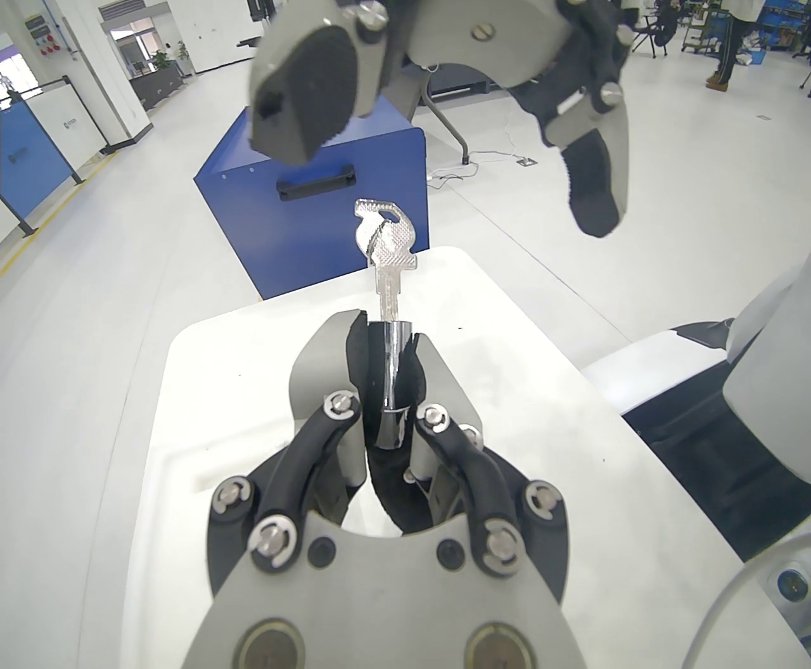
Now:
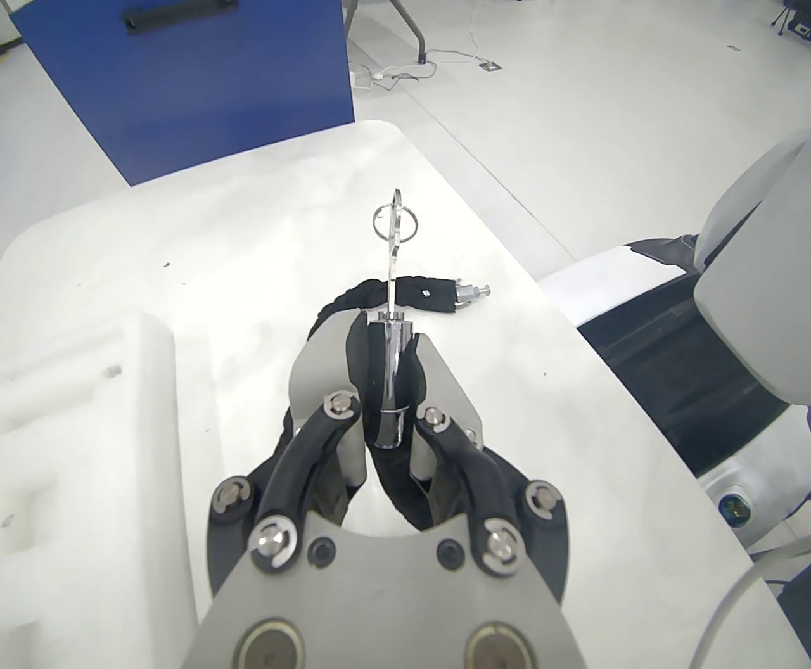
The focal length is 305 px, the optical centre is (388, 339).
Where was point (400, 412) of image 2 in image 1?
moved
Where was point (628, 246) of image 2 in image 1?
[675, 330]
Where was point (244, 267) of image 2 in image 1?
hidden
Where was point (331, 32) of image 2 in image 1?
[418, 192]
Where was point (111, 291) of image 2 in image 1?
[267, 380]
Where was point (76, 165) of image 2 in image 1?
[181, 253]
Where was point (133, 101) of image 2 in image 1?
[276, 239]
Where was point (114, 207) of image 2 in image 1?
[259, 314]
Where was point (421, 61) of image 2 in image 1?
[464, 162]
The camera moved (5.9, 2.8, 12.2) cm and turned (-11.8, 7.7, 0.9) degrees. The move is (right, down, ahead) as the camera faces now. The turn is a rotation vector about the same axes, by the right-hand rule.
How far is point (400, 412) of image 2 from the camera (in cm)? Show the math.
Match in image 1: it moved, so can't triangulate
Estimated depth ≈ 11.1 cm
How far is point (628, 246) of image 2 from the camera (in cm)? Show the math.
Match in image 1: (675, 330)
Lens distortion: too large to triangulate
Estimated depth ≈ 69.8 cm
